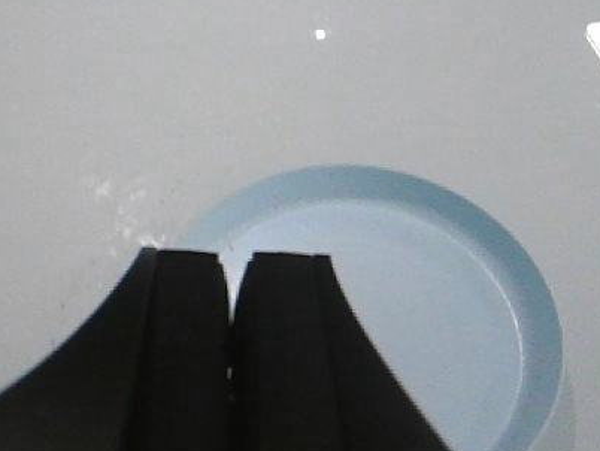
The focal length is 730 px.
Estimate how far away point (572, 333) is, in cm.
34.0
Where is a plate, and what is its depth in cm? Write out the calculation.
Location: (452, 300)
Opposite edges: (265, 179), (554, 401)
Size in pixels = sqrt((554 - 265)^2 + (401 - 179)^2) = 364 px
True size: about 18.4 cm
Distance from the camera = focal length * true size / size in pixels = 730 * 18.4 / 364 = 36.9 cm
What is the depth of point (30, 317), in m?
0.373
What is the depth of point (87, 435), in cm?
6.9
